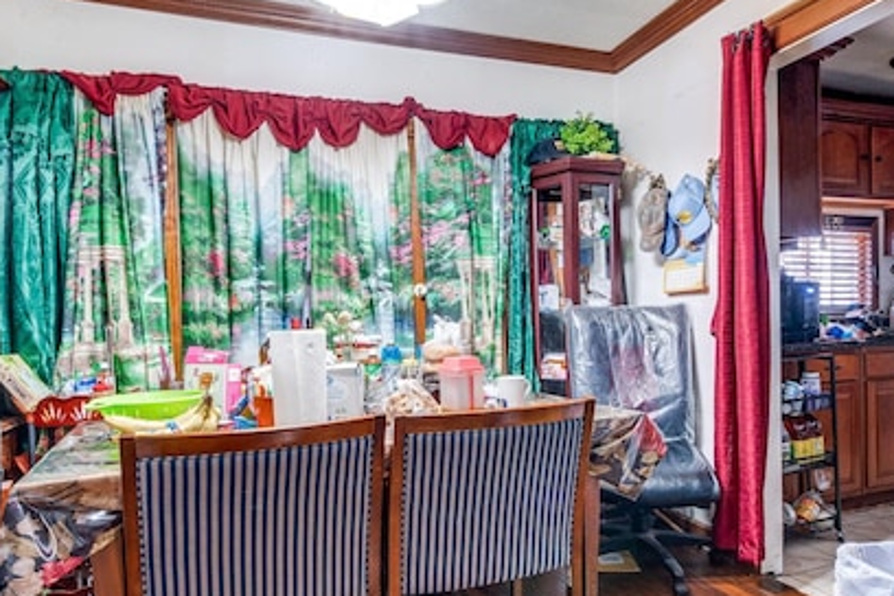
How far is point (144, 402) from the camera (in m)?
1.766
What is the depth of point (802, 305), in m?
3.135
